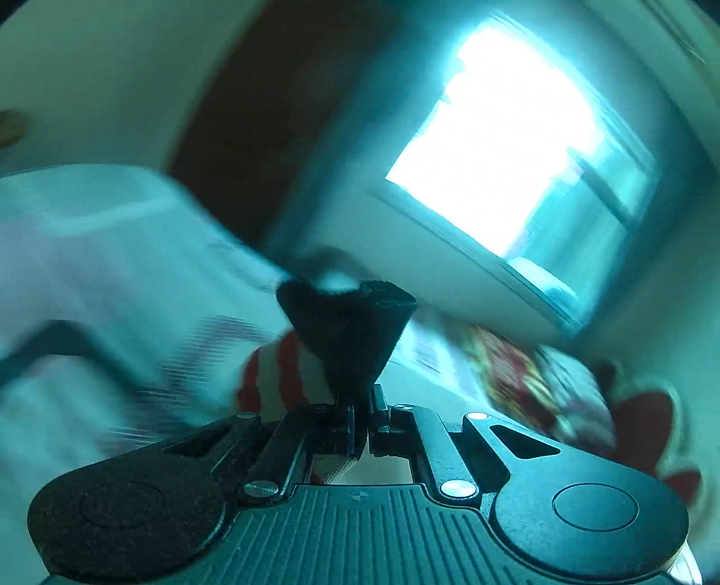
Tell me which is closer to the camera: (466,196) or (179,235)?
(179,235)

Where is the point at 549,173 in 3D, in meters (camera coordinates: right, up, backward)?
(1.194, 0.898, -1.820)

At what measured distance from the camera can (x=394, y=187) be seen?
5.746 feet

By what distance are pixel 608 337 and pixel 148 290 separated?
2.655 m

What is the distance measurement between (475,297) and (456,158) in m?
0.856

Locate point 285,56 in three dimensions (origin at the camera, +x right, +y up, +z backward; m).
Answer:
(-0.445, 1.443, -1.458)

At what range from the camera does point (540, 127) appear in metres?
1.695

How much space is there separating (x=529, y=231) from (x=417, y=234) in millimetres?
802

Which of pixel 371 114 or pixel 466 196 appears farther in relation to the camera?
pixel 466 196

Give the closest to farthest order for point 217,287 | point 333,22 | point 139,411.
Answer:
point 139,411 → point 217,287 → point 333,22

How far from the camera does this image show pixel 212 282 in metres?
0.330

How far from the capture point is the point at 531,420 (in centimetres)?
141.6

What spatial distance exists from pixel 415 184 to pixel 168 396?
1.894 m

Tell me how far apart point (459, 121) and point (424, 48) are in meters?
0.504

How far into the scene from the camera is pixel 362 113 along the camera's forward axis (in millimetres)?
1520

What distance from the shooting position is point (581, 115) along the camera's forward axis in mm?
1630

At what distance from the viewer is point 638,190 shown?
1.708 m

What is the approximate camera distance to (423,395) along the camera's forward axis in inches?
15.73

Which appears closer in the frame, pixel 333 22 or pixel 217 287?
pixel 217 287

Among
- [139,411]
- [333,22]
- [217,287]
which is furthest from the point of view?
[333,22]

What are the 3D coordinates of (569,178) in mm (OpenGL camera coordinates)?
(1364, 894, -1822)

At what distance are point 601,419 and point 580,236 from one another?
1.264 m

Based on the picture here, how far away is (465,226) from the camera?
196.3 cm
